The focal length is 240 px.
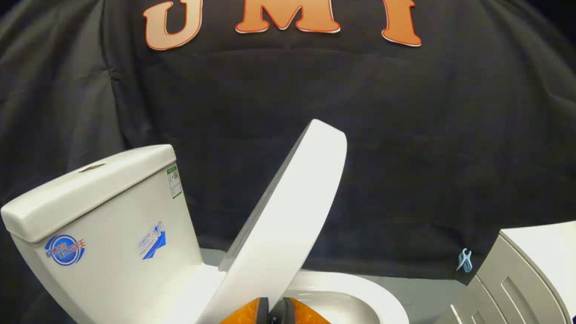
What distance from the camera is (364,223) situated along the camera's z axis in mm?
1035

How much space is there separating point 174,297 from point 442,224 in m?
1.15

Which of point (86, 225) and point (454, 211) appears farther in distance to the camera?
point (454, 211)

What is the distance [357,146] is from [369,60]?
406 mm

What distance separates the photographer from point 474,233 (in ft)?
3.12

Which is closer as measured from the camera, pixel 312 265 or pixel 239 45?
pixel 239 45

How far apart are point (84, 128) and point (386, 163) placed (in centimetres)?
137.6

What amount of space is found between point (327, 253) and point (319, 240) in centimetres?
9.9

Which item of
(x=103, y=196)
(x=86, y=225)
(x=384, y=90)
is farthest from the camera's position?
(x=384, y=90)

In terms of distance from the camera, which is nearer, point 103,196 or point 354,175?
point 103,196

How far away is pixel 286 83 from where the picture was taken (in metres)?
0.92

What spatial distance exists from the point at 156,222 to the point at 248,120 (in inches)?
27.28

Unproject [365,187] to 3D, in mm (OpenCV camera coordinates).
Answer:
(325, 112, 990)

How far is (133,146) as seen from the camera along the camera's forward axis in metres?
1.10

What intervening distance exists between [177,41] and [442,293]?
1868mm

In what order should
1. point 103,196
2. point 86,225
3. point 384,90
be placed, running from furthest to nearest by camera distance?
point 384,90 > point 103,196 > point 86,225

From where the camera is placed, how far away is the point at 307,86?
0.92m

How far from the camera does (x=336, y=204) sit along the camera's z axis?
1.03 m

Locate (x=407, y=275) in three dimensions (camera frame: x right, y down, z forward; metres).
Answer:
(0.640, 0.641, 1.028)

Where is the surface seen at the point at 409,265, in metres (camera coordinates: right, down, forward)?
(0.646, 0.581, 1.050)

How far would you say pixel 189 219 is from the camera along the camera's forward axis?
505mm

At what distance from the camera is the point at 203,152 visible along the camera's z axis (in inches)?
41.93

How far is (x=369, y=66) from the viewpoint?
0.86 m
